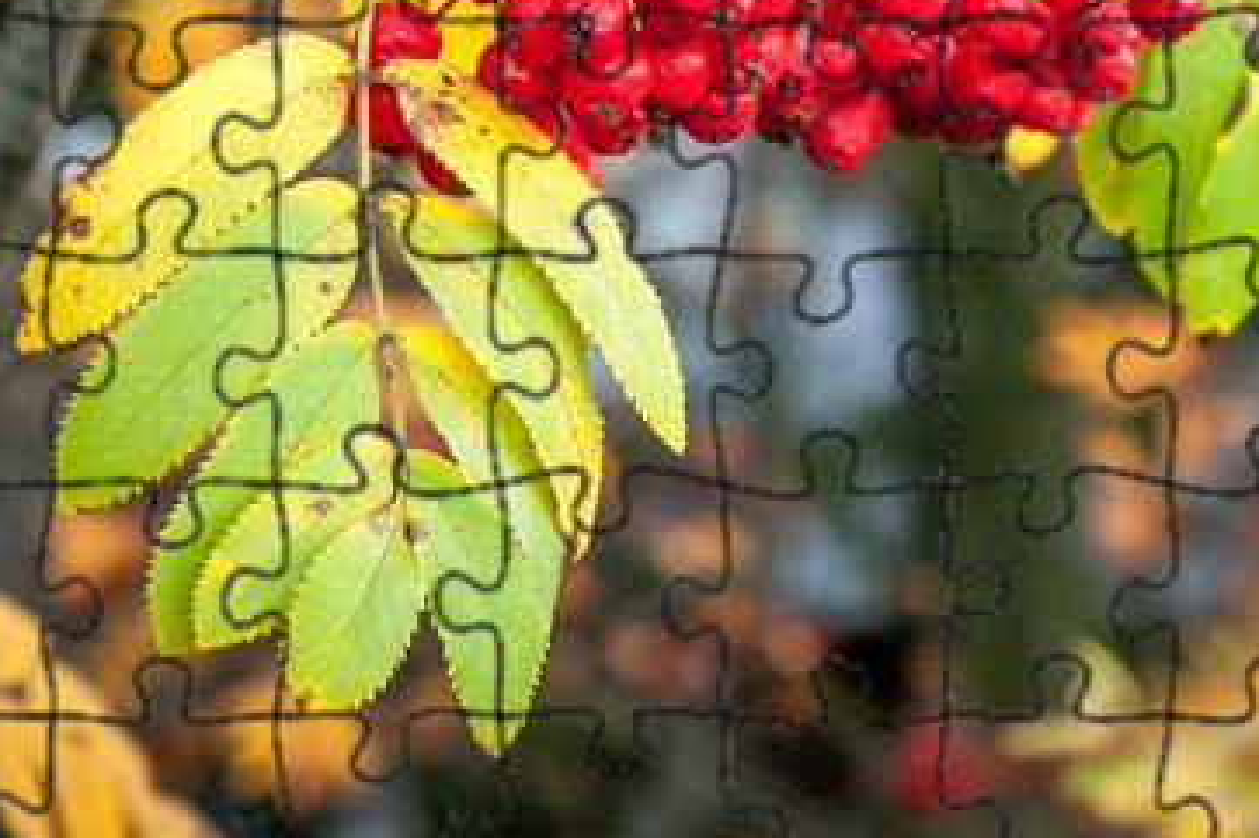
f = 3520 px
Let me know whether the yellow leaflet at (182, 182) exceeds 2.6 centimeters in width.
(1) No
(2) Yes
1
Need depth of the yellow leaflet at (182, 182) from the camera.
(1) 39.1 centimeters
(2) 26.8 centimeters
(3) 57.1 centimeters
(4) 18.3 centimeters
1
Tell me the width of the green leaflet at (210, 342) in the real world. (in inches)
0.6 inches
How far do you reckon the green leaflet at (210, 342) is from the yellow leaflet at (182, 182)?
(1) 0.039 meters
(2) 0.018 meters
2
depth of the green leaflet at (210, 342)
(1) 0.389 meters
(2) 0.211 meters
1
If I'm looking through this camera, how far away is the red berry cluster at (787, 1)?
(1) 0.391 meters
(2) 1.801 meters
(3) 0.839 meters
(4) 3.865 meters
1
